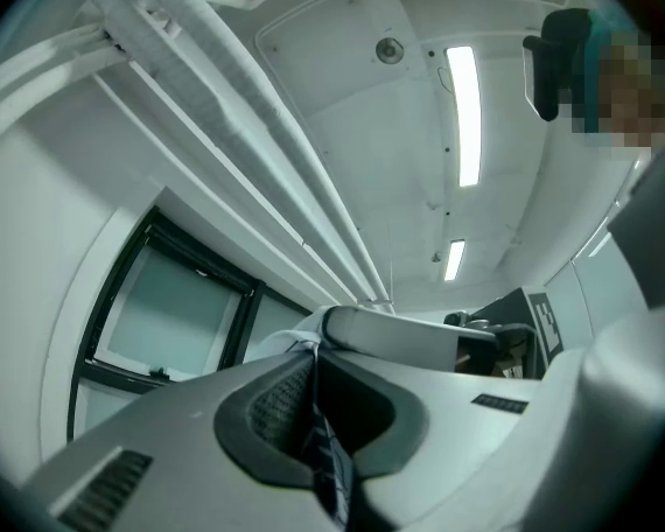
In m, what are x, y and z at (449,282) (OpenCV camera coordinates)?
(3.077, 0.467, 4.217)

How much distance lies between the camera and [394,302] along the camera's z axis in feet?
15.14

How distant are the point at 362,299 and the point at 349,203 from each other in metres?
1.38

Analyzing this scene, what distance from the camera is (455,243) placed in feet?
7.33

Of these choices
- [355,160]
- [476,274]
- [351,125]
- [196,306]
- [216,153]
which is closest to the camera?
[216,153]

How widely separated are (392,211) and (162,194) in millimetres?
2648

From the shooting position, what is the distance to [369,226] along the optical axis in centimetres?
288.0

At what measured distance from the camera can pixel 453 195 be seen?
2.14 metres

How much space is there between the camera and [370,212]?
8.548 feet

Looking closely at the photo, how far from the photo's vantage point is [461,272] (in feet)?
12.54

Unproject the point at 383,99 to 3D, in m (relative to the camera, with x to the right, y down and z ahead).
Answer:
(0.523, -1.570, 1.255)

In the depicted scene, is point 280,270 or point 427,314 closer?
point 280,270

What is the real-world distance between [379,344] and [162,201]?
1.07 m

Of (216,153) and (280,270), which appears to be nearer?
(216,153)

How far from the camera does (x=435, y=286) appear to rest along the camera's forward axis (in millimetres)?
4347

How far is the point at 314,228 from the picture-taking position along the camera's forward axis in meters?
1.02

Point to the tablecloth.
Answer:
(331, 469)

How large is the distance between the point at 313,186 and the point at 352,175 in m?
1.59
